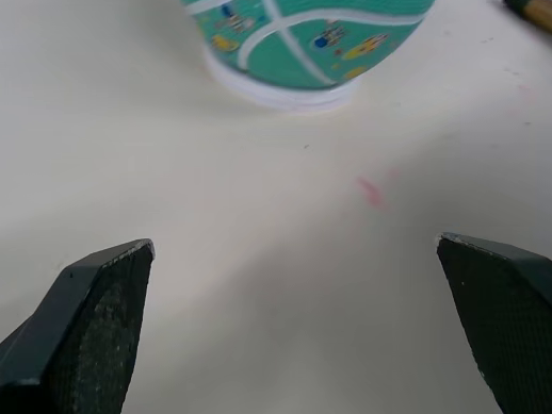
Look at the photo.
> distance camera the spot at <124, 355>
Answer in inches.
3.1 in from the camera.
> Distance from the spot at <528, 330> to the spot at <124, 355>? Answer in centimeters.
7.3 cm
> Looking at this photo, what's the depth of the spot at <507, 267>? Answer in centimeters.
7.6 cm or so.
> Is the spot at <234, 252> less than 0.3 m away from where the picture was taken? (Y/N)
Y
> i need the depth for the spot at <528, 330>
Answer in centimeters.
7.2 cm or so.
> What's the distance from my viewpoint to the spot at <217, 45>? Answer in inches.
Estimated at 9.6 in.
